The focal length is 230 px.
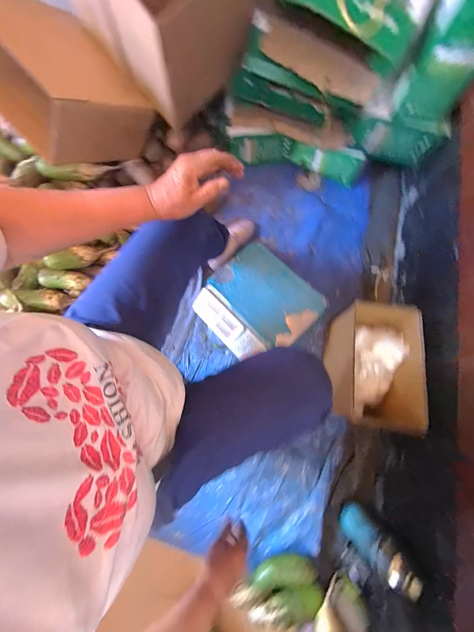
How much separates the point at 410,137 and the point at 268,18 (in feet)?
1.65

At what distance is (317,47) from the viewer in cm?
60.4

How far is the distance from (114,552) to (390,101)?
1.05 meters

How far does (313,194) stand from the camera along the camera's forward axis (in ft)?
3.09

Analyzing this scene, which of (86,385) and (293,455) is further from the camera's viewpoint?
(293,455)

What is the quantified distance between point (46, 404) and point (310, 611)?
2.499 feet

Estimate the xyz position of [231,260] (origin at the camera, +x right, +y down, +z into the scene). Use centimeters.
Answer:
(-1.7, -18.6, 76.6)

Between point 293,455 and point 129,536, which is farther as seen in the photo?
point 293,455

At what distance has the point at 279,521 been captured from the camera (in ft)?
2.03

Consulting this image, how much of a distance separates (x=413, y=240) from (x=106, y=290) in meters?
0.90

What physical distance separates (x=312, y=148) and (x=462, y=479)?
41.41 inches

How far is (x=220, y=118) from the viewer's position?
80.8cm

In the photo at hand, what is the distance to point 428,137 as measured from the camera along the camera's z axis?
2.209 feet

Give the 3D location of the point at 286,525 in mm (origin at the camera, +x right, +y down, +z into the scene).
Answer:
(131, 557, 614)

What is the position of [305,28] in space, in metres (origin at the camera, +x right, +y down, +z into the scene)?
(0.169, -0.709, 0.571)

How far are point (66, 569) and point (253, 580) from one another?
0.63 meters

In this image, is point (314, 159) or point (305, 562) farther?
point (314, 159)

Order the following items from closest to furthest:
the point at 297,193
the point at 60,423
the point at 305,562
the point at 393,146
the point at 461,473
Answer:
1. the point at 60,423
2. the point at 461,473
3. the point at 305,562
4. the point at 393,146
5. the point at 297,193

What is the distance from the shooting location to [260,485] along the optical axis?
651 mm

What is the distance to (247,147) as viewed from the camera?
884 mm

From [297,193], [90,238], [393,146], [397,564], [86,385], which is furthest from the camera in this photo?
[297,193]

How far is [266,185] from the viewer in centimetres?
95.3

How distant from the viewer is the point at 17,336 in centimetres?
19.7
